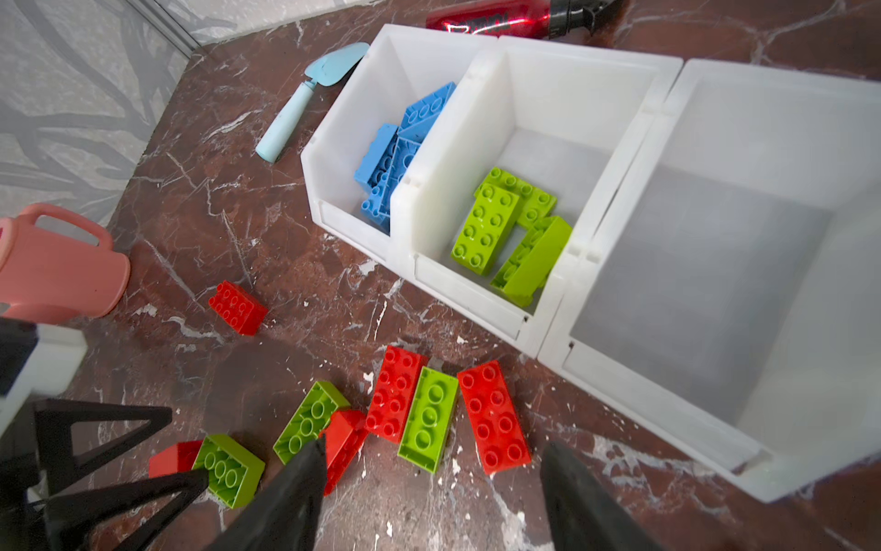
Operator: If you covered the half of the photo that doesn't show the lime green lego at x=234, y=465, which half would stay visible, left or right?
Robot: Left.
Operator: In this photo, which edge of the green brick at x=426, y=429 faces toward the lime green lego at x=234, y=465: right or left?
Robot: Left.
